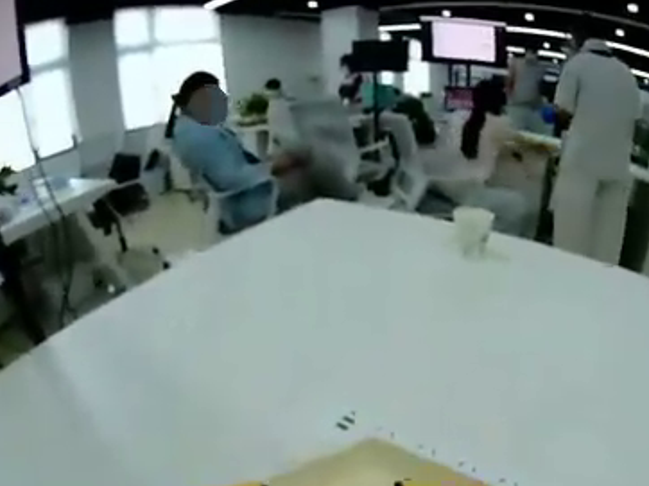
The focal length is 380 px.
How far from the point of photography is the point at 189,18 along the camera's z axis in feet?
14.87

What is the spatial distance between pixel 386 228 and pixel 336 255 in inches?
6.71

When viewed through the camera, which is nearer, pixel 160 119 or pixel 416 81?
pixel 160 119

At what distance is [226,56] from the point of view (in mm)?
5094

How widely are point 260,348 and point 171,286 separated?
0.27 metres

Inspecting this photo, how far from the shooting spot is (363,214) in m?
0.91

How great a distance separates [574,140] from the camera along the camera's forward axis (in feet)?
5.25

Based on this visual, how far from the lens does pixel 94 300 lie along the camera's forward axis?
2093 millimetres

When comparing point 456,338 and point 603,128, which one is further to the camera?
point 603,128

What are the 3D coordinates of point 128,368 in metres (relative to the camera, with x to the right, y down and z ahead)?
(-0.260, 0.155, 0.431)

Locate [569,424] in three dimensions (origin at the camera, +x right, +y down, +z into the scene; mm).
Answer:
(256, 177, 300)

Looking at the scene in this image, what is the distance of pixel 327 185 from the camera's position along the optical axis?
79.09 inches

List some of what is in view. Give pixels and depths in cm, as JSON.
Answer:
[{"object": "tray", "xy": [328, 483], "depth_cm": 26.6}]

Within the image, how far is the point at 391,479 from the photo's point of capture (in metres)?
0.27

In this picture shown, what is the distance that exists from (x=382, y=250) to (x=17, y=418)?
0.67 metres

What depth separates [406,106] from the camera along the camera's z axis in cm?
364.8

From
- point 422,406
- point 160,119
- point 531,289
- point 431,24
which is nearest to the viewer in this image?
point 422,406

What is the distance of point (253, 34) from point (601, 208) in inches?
213.08
